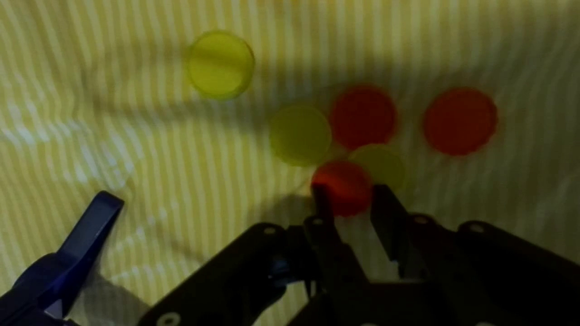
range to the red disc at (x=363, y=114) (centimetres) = 16.2
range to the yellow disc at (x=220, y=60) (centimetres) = 15.6
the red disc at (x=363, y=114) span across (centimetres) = 3.2
